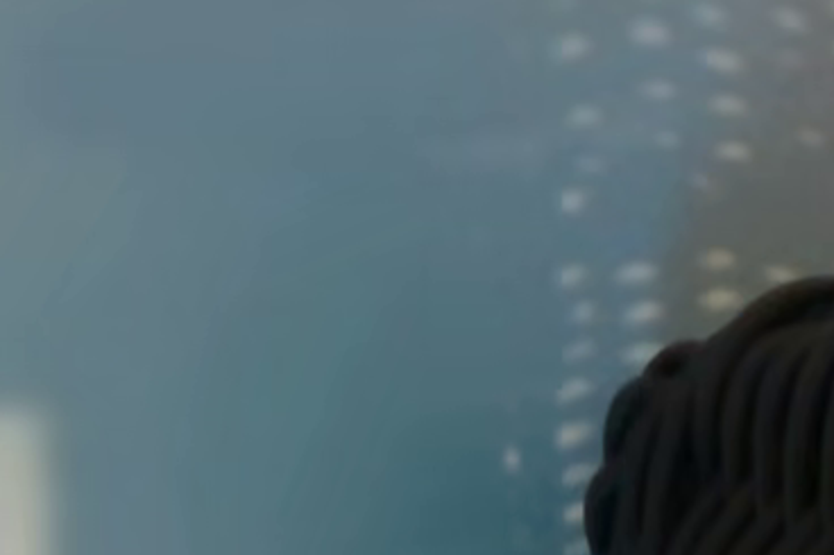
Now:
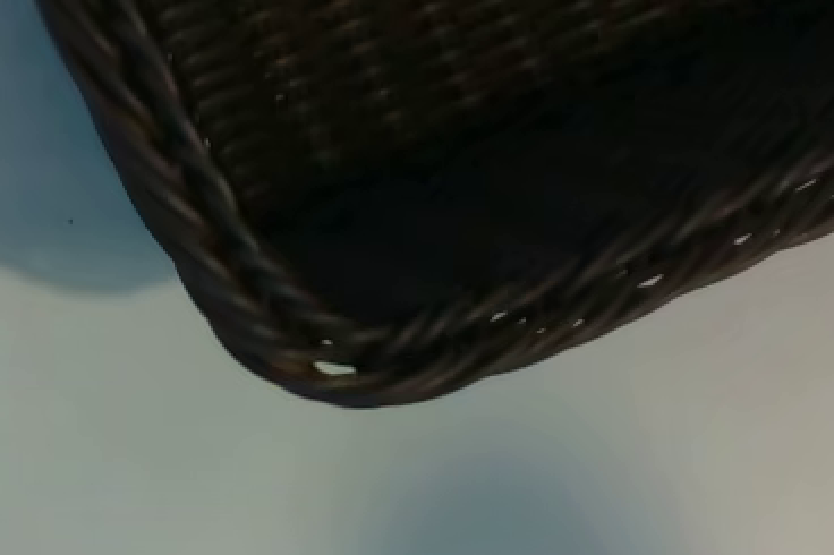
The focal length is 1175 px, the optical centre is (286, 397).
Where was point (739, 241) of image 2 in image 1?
out of view
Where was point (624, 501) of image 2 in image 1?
out of view
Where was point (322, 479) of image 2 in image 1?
out of view
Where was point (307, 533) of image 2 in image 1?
out of view
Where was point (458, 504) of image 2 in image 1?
out of view
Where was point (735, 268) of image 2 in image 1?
out of view
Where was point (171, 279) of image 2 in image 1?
out of view
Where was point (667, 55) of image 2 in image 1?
out of view
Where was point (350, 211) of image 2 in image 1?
out of view
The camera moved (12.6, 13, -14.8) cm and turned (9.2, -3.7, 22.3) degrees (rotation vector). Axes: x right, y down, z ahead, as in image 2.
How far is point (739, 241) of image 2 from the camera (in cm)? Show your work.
In image 1: out of view, so can't triangulate
Estimated depth ≈ 24.0 cm
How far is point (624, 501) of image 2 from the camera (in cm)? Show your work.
In image 1: out of view, so can't triangulate
Estimated depth ≈ 34.0 cm
